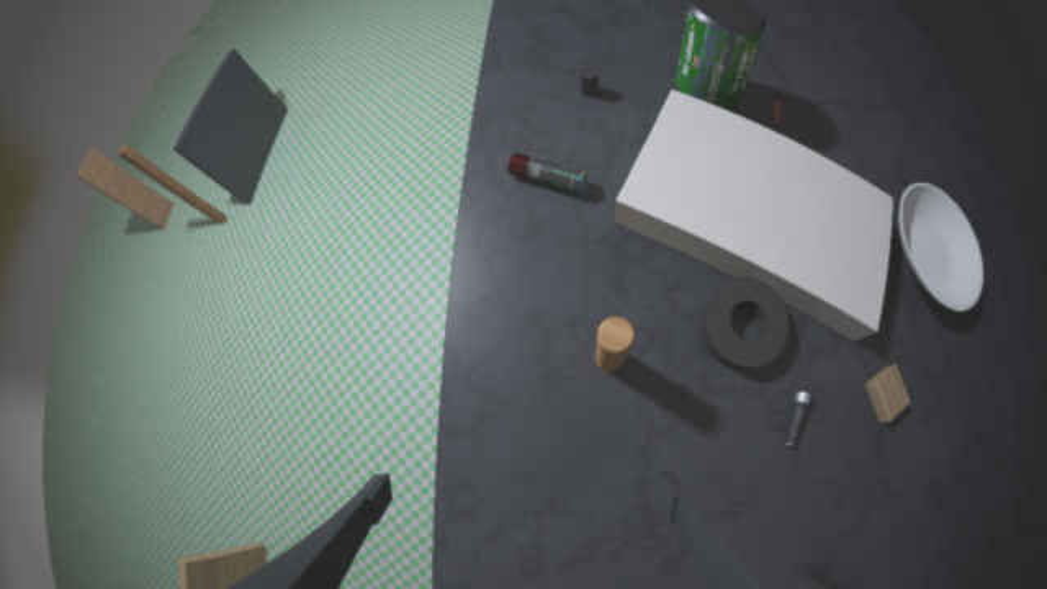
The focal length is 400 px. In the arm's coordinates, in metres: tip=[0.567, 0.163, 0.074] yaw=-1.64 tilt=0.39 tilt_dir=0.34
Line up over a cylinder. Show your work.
Cylinder: pixel (614, 342)
Going straight down, the gripper lands at: (559, 454)
Gap right in the image ~ 0.038 m
Gap up in the image ~ 0.067 m
Image right, in the arm's axes = (cos(yaw), sin(yaw)) = (cos(-1.64), sin(-1.64)) = (-0.069, -0.998)
Image up, in the arm's axes = (-sin(yaw), cos(yaw)) = (0.998, -0.069)
Move = gap right * image right + gap up * image up = 0.038 * (-0.069, -0.998) + 0.067 * (0.998, -0.069) = (0.064, -0.043) m
Goal = tip + move = (0.567, 0.163) + (0.064, -0.043) = (0.631, 0.120) m
Distance to move = sqrt(0.064**2 + (-0.043)**2) = 0.077 m
Lined up already (within 0.02 m)? 0.077 >= 0.02, so no
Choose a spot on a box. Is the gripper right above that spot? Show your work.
Box: pixel (763, 211)
Going straight down, the gripper lands at: (559, 454)
Gap right in the image ~ 0.173 m
Gap up in the image ~ 0.172 m
Image right, in the arm's axes = (cos(yaw), sin(yaw)) = (cos(-1.64), sin(-1.64)) = (-0.069, -0.998)
Image up, in the arm's axes = (-sin(yaw), cos(yaw)) = (0.998, -0.069)
Move = gap right * image right + gap up * image up = 0.173 * (-0.069, -0.998) + 0.172 * (0.998, -0.069) = (0.160, -0.185) m
Goal = tip + move = (0.567, 0.163) + (0.160, -0.185) = (0.727, -0.022) m
Distance to move = sqrt(0.160**2 + (-0.185)**2) = 0.245 m
Lined up (within 0.02 m)? 0.245 >= 0.02, so no
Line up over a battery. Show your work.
Battery: pixel (547, 172)
Going straight down, the gripper lands at: (559, 454)
Gap right in the image ~ -0.001 m
Gap up in the image ~ 0.231 m
Image right, in the arm's axes = (cos(yaw), sin(yaw)) = (cos(-1.64), sin(-1.64)) = (-0.069, -0.998)
Image up, in the arm's axes = (-sin(yaw), cos(yaw)) = (0.998, -0.069)
Move = gap right * image right + gap up * image up = -0.001 * (-0.069, -0.998) + 0.231 * (0.998, -0.069) = (0.231, -0.015) m
Goal = tip + move = (0.567, 0.163) + (0.231, -0.015) = (0.798, 0.148) m
Distance to move = sqrt(0.231**2 + (-0.015)**2) = 0.231 m
Lined up already (within 0.02 m)? 0.231 >= 0.02, so no
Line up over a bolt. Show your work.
Bolt: pixel (797, 416)
Going straight down, the gripper lands at: (559, 454)
Gap right in the image ~ 0.190 m
Gap up in the image ~ 0.012 m
Image right, in the arm's axes = (cos(yaw), sin(yaw)) = (cos(-1.64), sin(-1.64)) = (-0.069, -0.998)
Image up, in the arm's axes = (-sin(yaw), cos(yaw)) = (0.998, -0.069)
Move = gap right * image right + gap up * image up = 0.190 * (-0.069, -0.998) + 0.012 * (0.998, -0.069) = (-0.001, -0.190) m
Goal = tip + move = (0.567, 0.163) + (-0.001, -0.190) = (0.566, -0.027) m
Distance to move = sqrt((-0.001)**2 + (-0.190)**2) = 0.190 m
Lined up already (within 0.02 m)? 0.190 >= 0.02, so no
